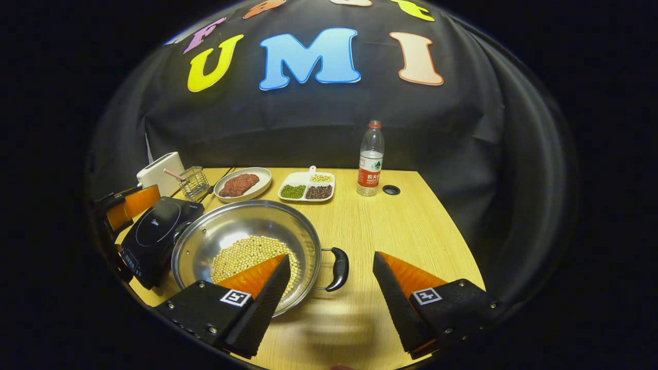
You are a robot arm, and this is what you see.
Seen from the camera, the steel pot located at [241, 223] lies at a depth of 12in.
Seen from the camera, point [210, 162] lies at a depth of 26in.
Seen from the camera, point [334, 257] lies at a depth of 11in.
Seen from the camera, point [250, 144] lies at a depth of 23in.
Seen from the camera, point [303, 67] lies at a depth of 16in.
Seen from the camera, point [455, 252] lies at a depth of 10in.
